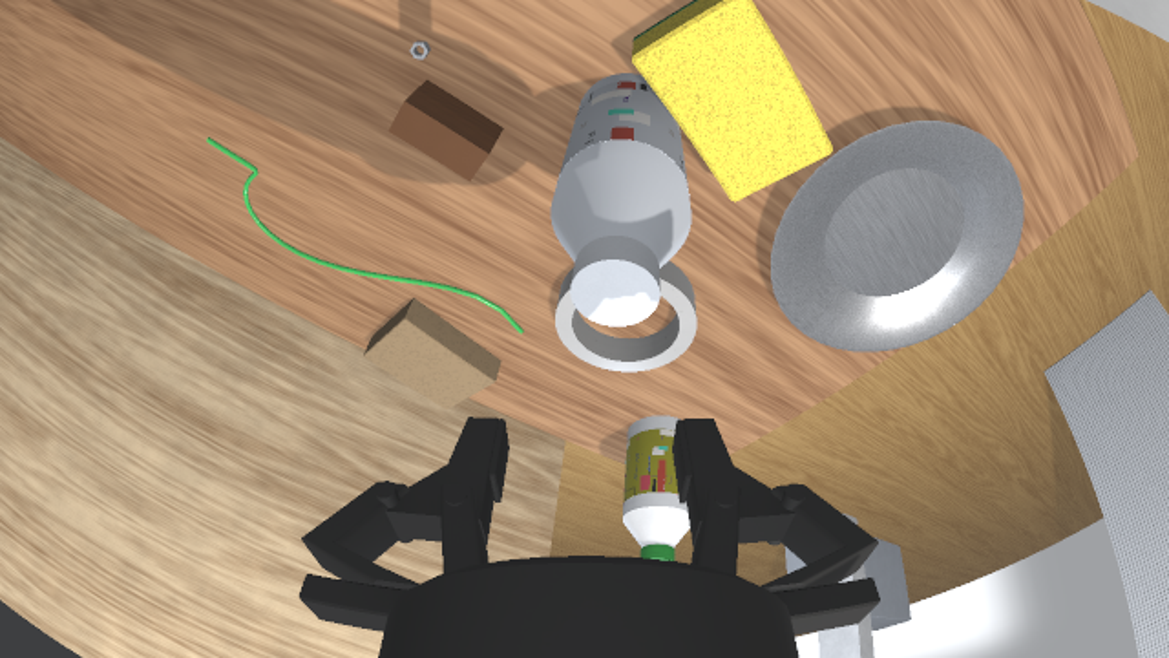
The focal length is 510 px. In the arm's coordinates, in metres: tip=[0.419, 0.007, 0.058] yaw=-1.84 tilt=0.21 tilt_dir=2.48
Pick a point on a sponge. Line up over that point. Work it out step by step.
Sponge: pixel (731, 94)
Spot straight below the gripper: (607, 269)
Error right in the image ~ 0.052 m
Error up in the image ~ 0.024 m
Image right, in the arm's axes = (cos(yaw), sin(yaw)) = (cos(-1.84), sin(-1.84)) = (-0.266, -0.964)
Image up, in the arm's axes = (-sin(yaw), cos(yaw)) = (0.964, -0.266)
Move = error right * image right + error up * image up = 0.052 * (-0.266, -0.964) + 0.024 * (0.964, -0.266) = (0.009, -0.057) m
Target = tip + move = (0.419, 0.007) + (0.009, -0.057) = (0.428, -0.050) m
Distance to move = sqrt(0.009**2 + (-0.057)**2) = 0.058 m
Lined up already (within 0.02 m)? 0.058 >= 0.02, so no
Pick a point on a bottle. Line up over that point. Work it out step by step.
Bottle: pixel (621, 200)
Spot straight below the gripper: (607, 269)
Error right in the image ~ 0.003 m
Error up in the image ~ 0.008 m
Image right, in the arm's axes = (cos(yaw), sin(yaw)) = (cos(-1.84), sin(-1.84)) = (-0.266, -0.964)
Image up, in the arm's axes = (-sin(yaw), cos(yaw)) = (0.964, -0.266)
Move = error right * image right + error up * image up = 0.003 * (-0.266, -0.964) + 0.008 * (0.964, -0.266) = (0.007, -0.005) m
Target = tip + move = (0.419, 0.007) + (0.007, -0.005) = (0.426, 0.002) m
Distance to move = sqrt(0.007**2 + (-0.005)**2) = 0.009 m
Lined up already (within 0.02 m)? 0.009 < 0.02, so yes
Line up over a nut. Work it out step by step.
Nut: pixel (415, 52)
Spot straight below the gripper: (607, 269)
Error right in the image ~ -0.116 m
Error up in the image ~ 0.033 m
Image right, in the arm's axes = (cos(yaw), sin(yaw)) = (cos(-1.84), sin(-1.84)) = (-0.266, -0.964)
Image up, in the arm's axes = (-sin(yaw), cos(yaw)) = (0.964, -0.266)
Move = error right * image right + error up * image up = -0.116 * (-0.266, -0.964) + 0.033 * (0.964, -0.266) = (0.063, 0.103) m
Target = tip + move = (0.419, 0.007) + (0.063, 0.103) = (0.482, 0.110) m
Distance to move = sqrt(0.063**2 + 0.103**2) = 0.121 m
Lined up already (within 0.02 m)? 0.121 >= 0.02, so no
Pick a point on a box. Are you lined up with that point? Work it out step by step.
Box: pixel (431, 355)
Spot straight below the gripper: (607, 269)
Error right in the image ~ -0.144 m
Error up in the image ~ -0.201 m
Image right, in the arm's axes = (cos(yaw), sin(yaw)) = (cos(-1.84), sin(-1.84)) = (-0.266, -0.964)
Image up, in the arm's axes = (-sin(yaw), cos(yaw)) = (0.964, -0.266)
Move = error right * image right + error up * image up = -0.144 * (-0.266, -0.964) + (-0.201) * (0.964, -0.266) = (-0.155, 0.192) m
Target = tip + move = (0.419, 0.007) + (-0.155, 0.192) = (0.264, 0.199) m
Distance to move = sqrt((-0.155)**2 + 0.192**2) = 0.247 m
Lined up (within 0.02 m)? 0.247 >= 0.02, so no
